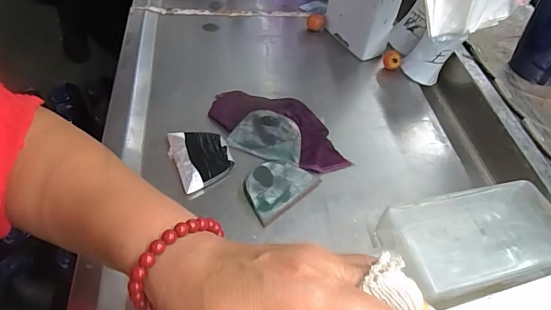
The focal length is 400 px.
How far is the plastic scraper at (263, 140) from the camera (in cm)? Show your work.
Endpoints: (226, 139), (301, 139)
True size: about 8.7 cm
Size in pixels = 301 - 226 = 75 px
Distance from the camera = focal length * true size / size in pixels = 400 * 8.7 / 75 = 46.4 cm
